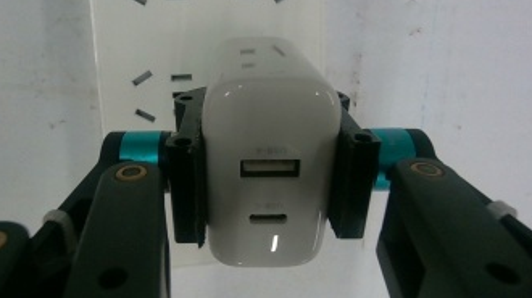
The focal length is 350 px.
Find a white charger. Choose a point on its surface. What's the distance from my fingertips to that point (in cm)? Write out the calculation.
Where the fingertips would meet: at (257, 157), depth ~ 11.2 cm
White charger: at (271, 110), depth ~ 8.3 cm
Ahead = object depth - fingertip depth = 8.3 - 11.2 = -2.9 cm
Right of the fingertips ~ 0.1 cm
Down from the fingertips ~ -1.3 cm
Total distance = sqrt(ahead**2 + right**2 + down**2) = sqrt((-2.9)**2 + 0.1**2 + (-1.3)**2) = 3.2 cm
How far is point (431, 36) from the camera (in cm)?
17.4
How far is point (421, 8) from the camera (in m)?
0.171
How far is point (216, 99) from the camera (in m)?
0.083
